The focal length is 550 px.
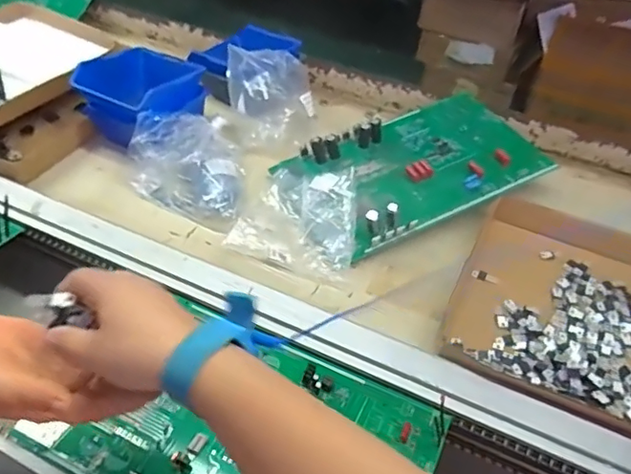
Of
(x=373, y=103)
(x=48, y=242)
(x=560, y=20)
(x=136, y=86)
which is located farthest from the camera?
(x=560, y=20)

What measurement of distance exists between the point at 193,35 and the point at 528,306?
70.3 cm

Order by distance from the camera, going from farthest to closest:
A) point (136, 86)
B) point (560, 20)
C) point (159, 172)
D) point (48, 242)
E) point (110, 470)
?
point (560, 20) → point (136, 86) → point (159, 172) → point (48, 242) → point (110, 470)

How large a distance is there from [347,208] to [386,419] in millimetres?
242

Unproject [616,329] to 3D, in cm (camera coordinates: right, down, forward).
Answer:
(30.2, 9.3, 54.9)

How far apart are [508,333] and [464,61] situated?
2488mm

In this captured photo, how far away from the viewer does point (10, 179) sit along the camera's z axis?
2.287 ft

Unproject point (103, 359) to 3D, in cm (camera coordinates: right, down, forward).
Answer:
(-12.3, 7.1, 31.8)

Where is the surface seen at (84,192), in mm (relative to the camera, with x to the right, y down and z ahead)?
(-298, -57, 706)

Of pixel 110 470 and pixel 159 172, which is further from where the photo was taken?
pixel 159 172

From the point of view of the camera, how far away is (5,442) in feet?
1.393

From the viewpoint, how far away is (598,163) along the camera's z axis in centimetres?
76.2

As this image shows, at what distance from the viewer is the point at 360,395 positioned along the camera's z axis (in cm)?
48.0

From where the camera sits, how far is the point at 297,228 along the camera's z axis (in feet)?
2.087

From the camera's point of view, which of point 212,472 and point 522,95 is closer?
point 212,472

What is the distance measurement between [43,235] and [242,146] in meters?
0.269

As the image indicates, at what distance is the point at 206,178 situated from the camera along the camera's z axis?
0.652 metres

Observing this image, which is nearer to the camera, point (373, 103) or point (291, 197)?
point (291, 197)

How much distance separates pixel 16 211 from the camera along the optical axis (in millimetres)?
598

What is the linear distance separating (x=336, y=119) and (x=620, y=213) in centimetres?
41.1

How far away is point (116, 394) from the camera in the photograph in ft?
1.126

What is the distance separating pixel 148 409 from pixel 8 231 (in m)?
0.294

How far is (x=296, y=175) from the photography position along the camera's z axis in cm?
69.1
